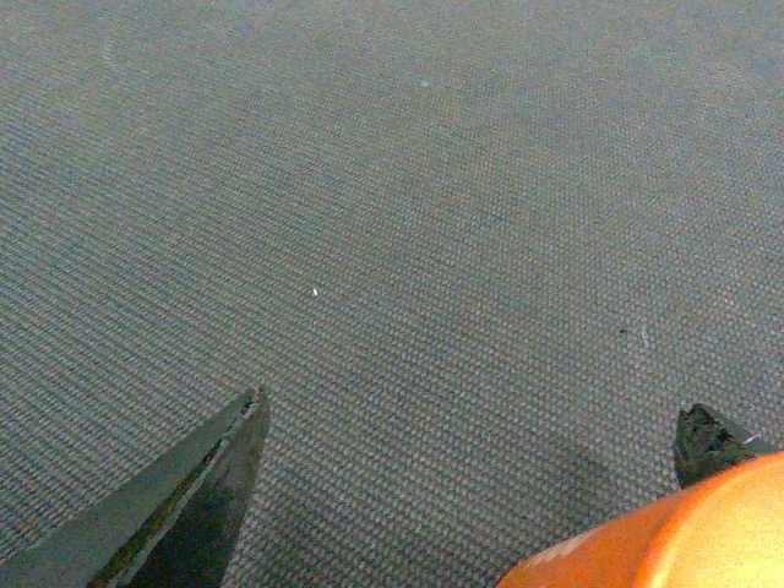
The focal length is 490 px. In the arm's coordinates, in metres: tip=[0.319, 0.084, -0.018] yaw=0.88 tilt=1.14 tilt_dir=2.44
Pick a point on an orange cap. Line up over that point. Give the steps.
Orange cap: pixel (668, 539)
Where the gripper would land: (431, 456)
Error right in the picture ≈ 0.018 m
Error up in the picture ≈ -0.030 m
Picture right, in the arm's axes = (cos(yaw), sin(yaw)) = (cos(0.88), sin(0.88)) = (0.637, 0.771)
Picture up, in the arm's axes = (-sin(yaw), cos(yaw)) = (-0.771, 0.637)
Move = error right × picture right + error up × picture up = 0.018 × (0.637, 0.771) + (-0.030) × (-0.771, 0.637) = (0.035, -0.005) m
Target = tip + move = (0.319, 0.084) + (0.035, -0.005) = (0.354, 0.079) m
Length of the move = √(0.035² + (-0.005)²) = 0.035 m
Lined up to begin with (within 0.02 m)? 0.035 ≥ 0.02, so no
